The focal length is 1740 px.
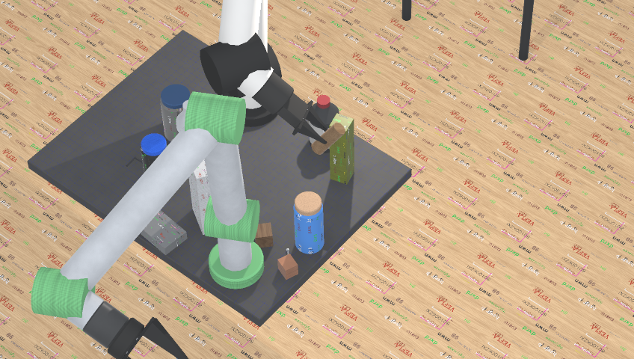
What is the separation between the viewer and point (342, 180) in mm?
3924

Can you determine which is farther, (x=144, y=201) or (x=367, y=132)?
(x=367, y=132)

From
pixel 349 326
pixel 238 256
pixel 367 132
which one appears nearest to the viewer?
pixel 238 256

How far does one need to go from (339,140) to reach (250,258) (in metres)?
0.327

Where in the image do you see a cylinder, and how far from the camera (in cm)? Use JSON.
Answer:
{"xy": [329, 137], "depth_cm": 364.4}

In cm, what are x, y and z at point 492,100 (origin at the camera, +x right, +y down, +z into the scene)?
(50.9, -22.9, 504.1)

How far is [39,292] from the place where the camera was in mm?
3290

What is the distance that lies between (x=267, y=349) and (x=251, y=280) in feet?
2.646

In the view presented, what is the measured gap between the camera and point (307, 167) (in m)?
3.963

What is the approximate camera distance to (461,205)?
4.802 m

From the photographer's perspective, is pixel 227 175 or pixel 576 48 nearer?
pixel 227 175

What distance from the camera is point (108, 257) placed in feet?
10.842

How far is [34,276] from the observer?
4.680 meters

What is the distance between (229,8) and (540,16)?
6.179 ft

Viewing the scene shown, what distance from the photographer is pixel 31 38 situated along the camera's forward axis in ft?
17.174

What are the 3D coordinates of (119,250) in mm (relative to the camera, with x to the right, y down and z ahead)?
(-377, 136, 3312)

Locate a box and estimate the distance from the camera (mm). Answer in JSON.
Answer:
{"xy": [342, 151], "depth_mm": 3842}

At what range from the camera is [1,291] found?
465.1 centimetres

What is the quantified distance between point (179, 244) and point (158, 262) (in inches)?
34.78
